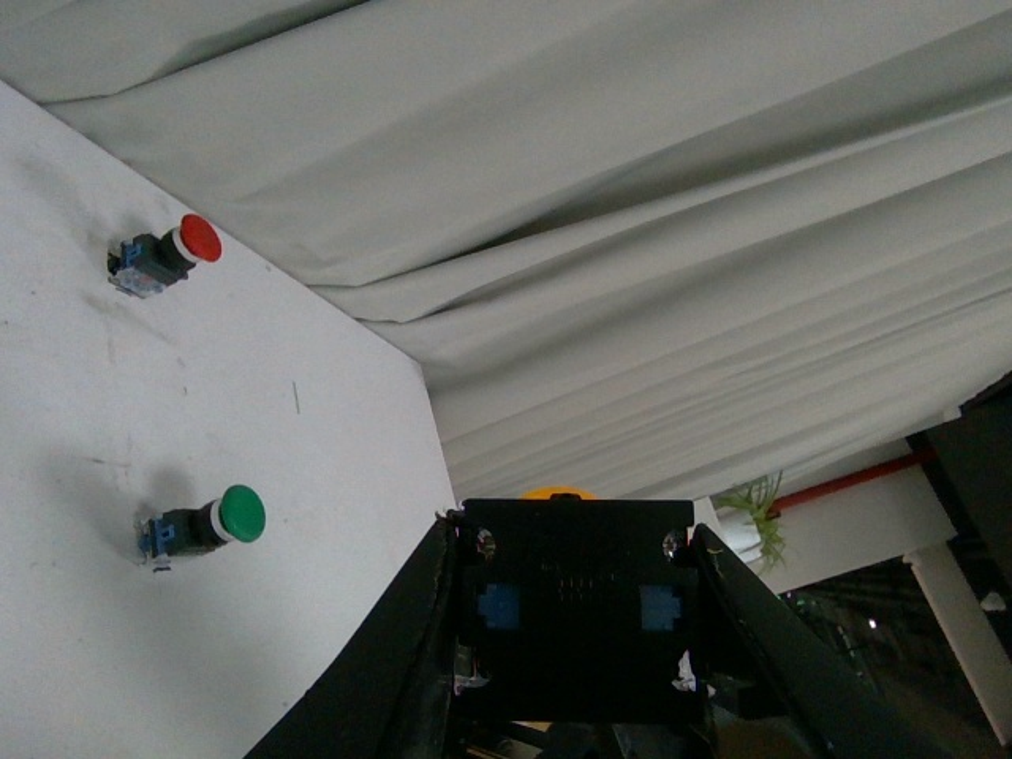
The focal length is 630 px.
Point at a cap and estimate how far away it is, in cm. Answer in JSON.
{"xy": [244, 517], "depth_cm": 40.0}
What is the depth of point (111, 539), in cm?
38.3
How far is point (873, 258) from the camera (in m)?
0.956
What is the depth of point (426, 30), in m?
0.446
